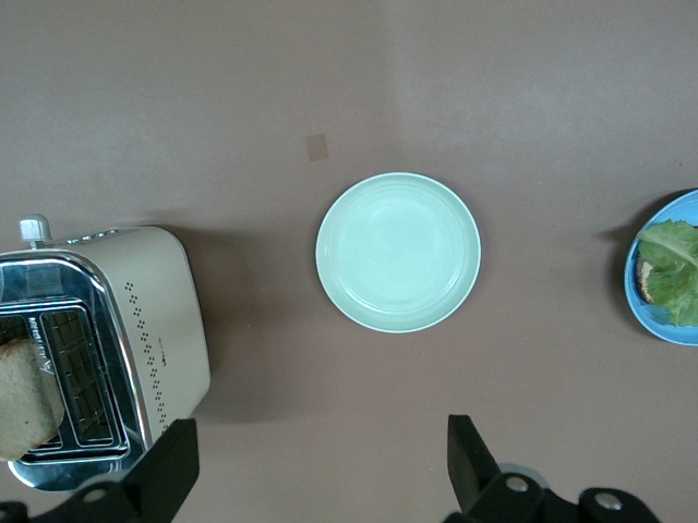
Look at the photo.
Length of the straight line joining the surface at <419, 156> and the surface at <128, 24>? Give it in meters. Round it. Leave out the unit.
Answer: 0.37
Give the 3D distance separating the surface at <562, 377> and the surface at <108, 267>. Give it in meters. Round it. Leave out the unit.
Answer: 0.56
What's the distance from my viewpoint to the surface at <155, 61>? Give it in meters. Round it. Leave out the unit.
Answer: 0.49
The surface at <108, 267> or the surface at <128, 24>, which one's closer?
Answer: surface at <108, 267>
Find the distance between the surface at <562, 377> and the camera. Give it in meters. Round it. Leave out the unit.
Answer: 0.57
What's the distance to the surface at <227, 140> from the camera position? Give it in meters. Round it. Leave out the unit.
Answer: 0.51
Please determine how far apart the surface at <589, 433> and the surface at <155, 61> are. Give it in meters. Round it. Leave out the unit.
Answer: 0.74
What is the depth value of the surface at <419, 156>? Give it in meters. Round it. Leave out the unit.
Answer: 0.51
